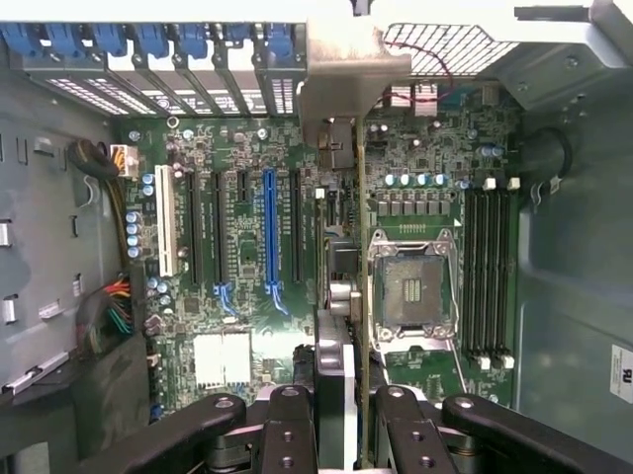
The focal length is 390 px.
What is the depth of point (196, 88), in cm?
23.6
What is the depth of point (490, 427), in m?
0.09
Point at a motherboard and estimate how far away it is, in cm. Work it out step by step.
Position in the image: (227, 197)
Endpoints: (131, 256), (515, 246)
Apparent size = √((515 − 131)² + (256 − 246)²) = 384 px
Actual size ≈ 31.5 cm
Depth = focal length × actual size / apparent size = 390 × 31.5 / 384 = 32.0 cm
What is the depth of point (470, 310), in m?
0.33
